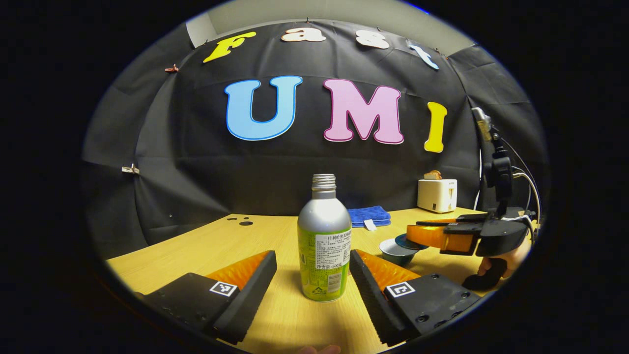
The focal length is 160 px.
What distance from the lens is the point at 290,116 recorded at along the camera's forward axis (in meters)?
0.54

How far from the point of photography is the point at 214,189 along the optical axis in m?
0.57

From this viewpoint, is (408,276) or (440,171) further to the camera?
(440,171)

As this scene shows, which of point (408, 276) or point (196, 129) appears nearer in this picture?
point (408, 276)

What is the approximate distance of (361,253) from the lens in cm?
12.7

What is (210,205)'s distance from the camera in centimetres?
57.5

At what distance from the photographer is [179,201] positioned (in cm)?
50.0

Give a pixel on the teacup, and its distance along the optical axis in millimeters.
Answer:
(396, 251), 224 millimeters

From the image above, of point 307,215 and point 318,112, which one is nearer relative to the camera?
point 307,215

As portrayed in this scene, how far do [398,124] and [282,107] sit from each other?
1.702ft

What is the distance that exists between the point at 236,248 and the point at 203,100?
701 millimetres

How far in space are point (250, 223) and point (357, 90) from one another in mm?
745

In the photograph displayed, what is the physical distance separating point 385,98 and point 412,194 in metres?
0.55

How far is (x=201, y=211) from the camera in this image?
561 millimetres

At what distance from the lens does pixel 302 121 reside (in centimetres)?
55.5

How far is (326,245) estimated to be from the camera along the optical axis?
15.0cm

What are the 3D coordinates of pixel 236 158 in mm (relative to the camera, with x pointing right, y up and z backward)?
(-301, 93, -557)

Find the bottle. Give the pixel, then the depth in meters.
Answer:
(324, 241), 0.150 meters

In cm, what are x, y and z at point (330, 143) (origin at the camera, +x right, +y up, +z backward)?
(6.5, 15.6, -58.7)
